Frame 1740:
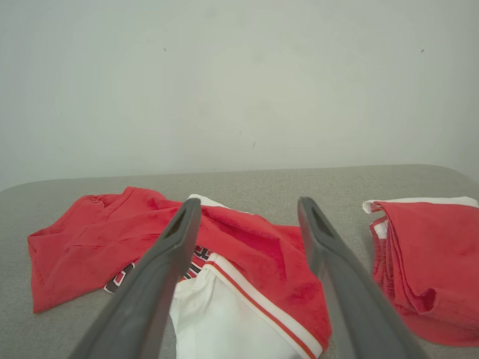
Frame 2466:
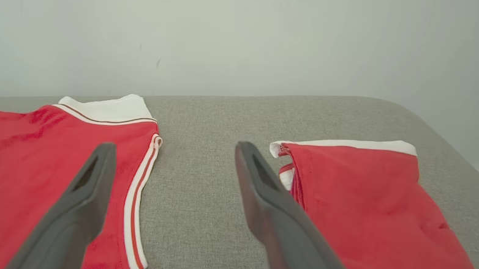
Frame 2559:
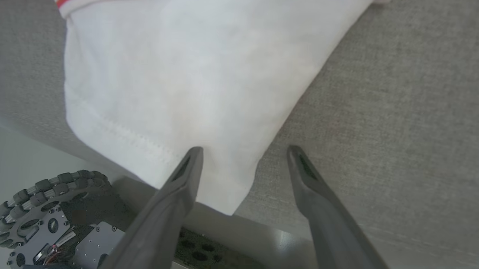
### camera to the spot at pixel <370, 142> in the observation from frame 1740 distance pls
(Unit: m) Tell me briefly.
About 0.585m.

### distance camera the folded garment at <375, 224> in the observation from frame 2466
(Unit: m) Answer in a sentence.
The folded garment at <375, 224> in the observation from frame 2466 sits about 0.259m away.

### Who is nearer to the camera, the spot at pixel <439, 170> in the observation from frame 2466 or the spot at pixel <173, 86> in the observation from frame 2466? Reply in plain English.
Looks like the spot at pixel <439, 170> in the observation from frame 2466.

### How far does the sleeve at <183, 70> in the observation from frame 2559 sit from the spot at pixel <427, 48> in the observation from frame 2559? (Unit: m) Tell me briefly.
Just about 0.098m.

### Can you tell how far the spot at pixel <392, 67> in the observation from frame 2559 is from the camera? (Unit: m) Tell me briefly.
Roughly 0.076m.

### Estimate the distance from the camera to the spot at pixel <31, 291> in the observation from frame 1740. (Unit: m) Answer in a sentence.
It's about 0.295m away.

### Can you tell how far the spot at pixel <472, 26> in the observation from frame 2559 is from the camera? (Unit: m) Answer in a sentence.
The camera is 0.067m from the spot at pixel <472, 26> in the observation from frame 2559.

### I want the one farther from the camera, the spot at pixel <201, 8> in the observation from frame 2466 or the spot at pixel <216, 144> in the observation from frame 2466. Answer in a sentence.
It would be the spot at pixel <201, 8> in the observation from frame 2466.

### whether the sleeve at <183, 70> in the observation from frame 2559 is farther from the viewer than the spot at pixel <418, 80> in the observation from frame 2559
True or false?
true

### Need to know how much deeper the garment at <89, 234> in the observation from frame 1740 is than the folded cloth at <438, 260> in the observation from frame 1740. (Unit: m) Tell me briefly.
0.116m more distance.

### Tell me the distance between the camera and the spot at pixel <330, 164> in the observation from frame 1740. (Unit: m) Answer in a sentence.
I'd estimate 0.631m.

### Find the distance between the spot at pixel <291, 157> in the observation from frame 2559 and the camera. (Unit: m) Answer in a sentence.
Its depth is about 0.091m.

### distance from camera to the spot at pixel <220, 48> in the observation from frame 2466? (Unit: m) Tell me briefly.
Roughly 0.590m.

